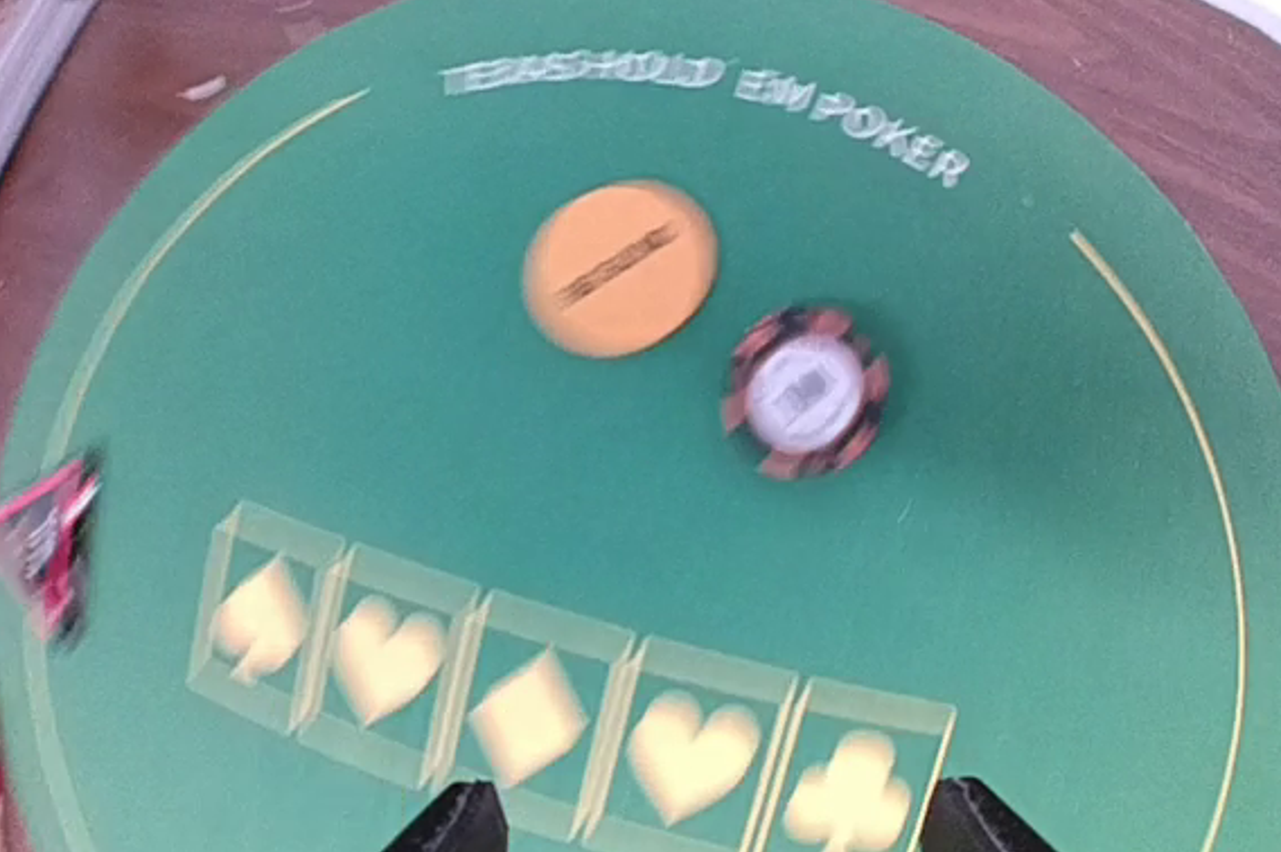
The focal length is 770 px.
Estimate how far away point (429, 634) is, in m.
0.199
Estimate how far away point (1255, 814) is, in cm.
17.4
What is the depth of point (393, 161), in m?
0.222
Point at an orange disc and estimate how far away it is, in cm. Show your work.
Position in the image: (623, 264)
Edge pixels: (530, 313), (708, 225)
Size in the image = √((708 - 530)² + (313 - 225)²) = 199 px
Physical size ≈ 5.5 cm
Distance from the camera = focal length × physical size / size in the image = 770 × 5.5 / 199 = 21.3 cm
